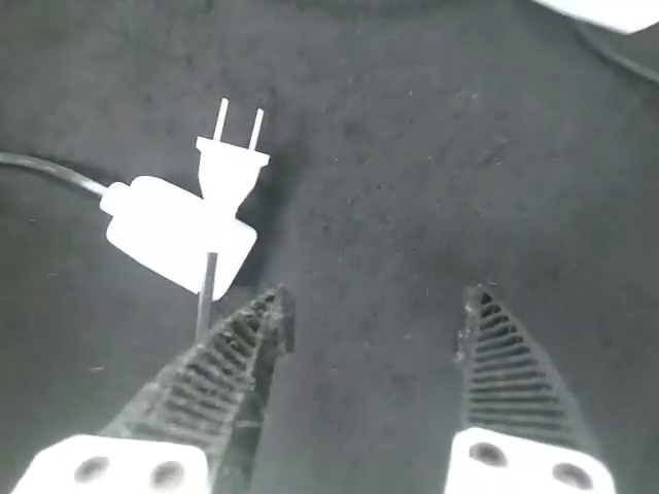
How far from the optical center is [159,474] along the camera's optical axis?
7.2 cm

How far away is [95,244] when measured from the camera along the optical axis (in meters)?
0.194

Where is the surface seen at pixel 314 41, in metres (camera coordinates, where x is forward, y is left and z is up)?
(0.189, 0.004, 0.080)

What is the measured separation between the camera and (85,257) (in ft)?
0.639

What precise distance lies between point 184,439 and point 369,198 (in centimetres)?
13.4

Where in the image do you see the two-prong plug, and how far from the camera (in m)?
[231, 165], 0.170 m

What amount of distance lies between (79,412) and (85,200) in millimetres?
91

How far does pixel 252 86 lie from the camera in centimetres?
19.0

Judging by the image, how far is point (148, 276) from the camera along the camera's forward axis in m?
0.197

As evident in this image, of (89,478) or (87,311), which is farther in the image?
(87,311)

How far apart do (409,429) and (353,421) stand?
25 millimetres

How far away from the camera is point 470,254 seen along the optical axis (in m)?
0.201

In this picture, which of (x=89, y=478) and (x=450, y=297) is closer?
(x=89, y=478)

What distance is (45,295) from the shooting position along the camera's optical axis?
0.643ft

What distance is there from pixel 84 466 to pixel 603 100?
217 millimetres

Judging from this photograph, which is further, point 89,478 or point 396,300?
point 396,300

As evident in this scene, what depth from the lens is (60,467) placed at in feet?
0.234

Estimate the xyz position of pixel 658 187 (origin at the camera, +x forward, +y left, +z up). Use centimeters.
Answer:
(20.0, -14.3, 2.2)
